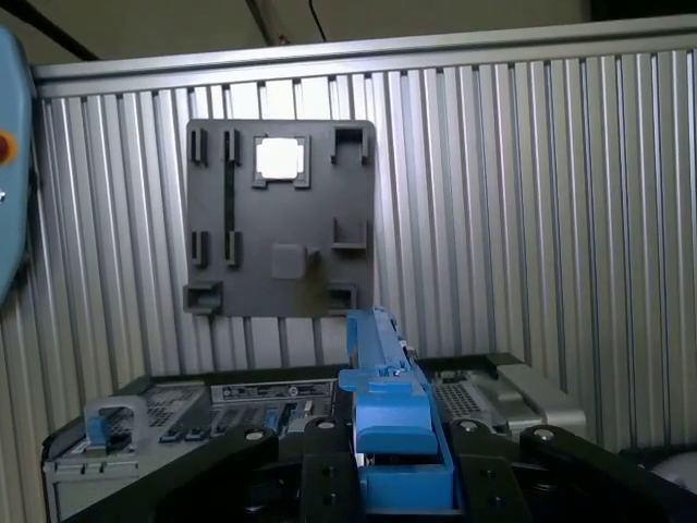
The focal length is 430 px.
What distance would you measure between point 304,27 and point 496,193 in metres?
1.052

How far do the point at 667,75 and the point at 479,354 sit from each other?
1.232 ft

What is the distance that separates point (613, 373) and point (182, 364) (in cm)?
49.3

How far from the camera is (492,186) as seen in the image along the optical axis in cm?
48.0

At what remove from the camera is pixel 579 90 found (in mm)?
476

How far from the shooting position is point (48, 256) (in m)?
0.483

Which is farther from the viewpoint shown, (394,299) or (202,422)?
(394,299)

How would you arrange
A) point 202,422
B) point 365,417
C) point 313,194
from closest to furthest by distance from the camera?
point 365,417, point 202,422, point 313,194

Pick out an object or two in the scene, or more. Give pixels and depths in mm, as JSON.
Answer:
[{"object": "grey fixture plate", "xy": [282, 287], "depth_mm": 479}]

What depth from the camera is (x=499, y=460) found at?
0.095 metres

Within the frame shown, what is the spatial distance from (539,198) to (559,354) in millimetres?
178

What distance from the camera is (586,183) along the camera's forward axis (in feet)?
1.580

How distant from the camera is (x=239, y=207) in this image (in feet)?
1.554

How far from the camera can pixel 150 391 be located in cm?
46.1

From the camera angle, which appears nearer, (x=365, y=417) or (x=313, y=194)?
(x=365, y=417)

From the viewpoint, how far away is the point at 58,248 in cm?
48.3

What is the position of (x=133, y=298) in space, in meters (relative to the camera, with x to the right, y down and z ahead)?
(-0.242, 0.034, 0.484)

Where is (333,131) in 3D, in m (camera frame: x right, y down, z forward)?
(-0.014, -0.141, 0.446)
